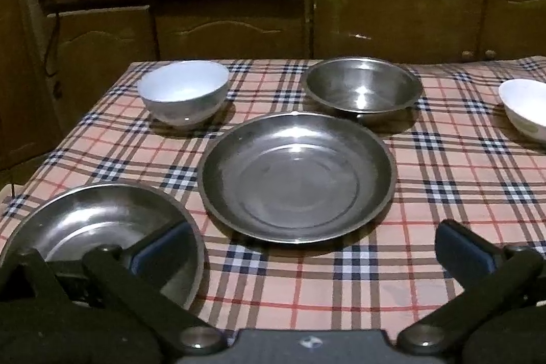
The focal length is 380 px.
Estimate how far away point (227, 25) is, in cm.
82.9
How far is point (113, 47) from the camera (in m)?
0.869
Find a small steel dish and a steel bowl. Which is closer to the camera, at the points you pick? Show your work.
Small steel dish: at (291, 178), depth ≈ 42.7 cm
Steel bowl: at (367, 89), depth ≈ 57.2 cm
Comparison: 42.7 < 57.2
Closer to the camera: small steel dish
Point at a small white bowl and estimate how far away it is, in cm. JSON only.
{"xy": [543, 112], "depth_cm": 52.9}
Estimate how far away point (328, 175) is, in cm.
43.4
